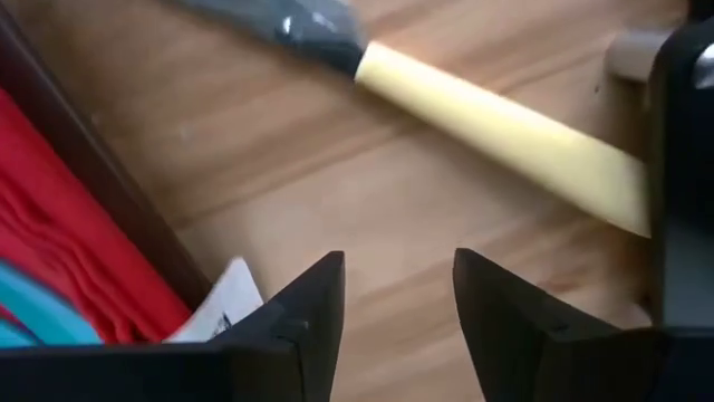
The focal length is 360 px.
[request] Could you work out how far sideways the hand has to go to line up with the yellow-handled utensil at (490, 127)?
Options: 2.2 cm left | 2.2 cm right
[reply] 2.2 cm right
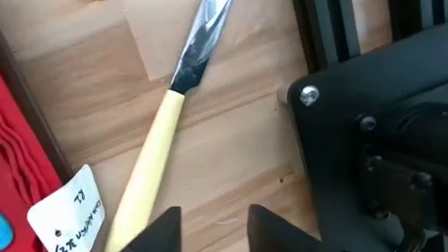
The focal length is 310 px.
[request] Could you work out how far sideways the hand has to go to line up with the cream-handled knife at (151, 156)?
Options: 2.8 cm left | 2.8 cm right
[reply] 2.8 cm left
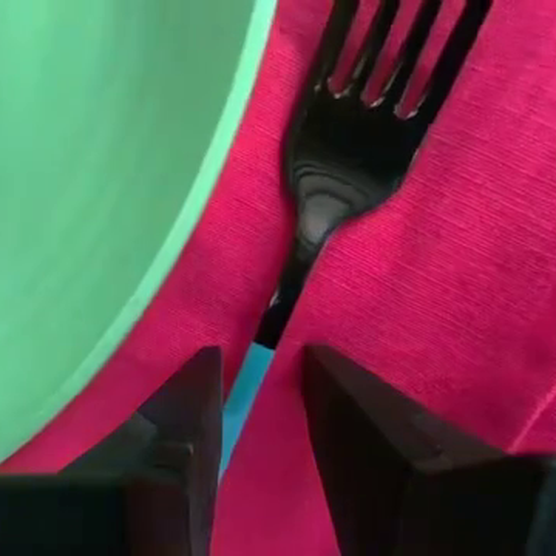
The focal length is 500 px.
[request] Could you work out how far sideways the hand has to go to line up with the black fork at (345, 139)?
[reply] 1.5 cm right
